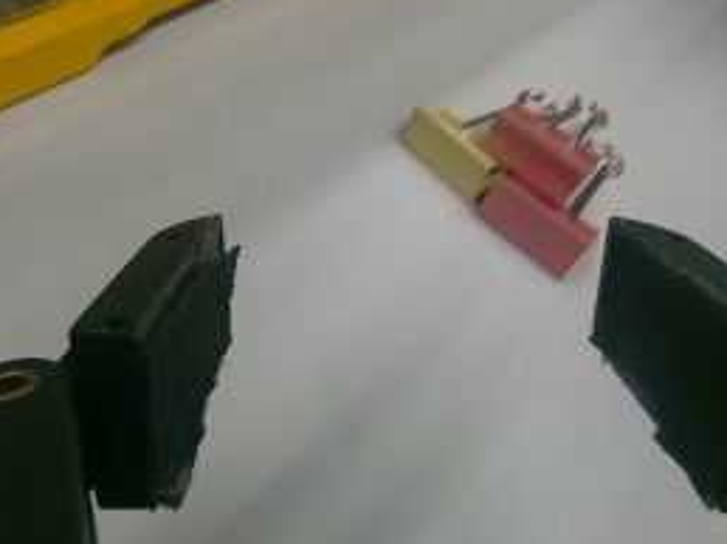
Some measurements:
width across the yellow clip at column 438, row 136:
0.8 inches.
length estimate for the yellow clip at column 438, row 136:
1.7 inches.
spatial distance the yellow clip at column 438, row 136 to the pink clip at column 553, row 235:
2.4 inches.
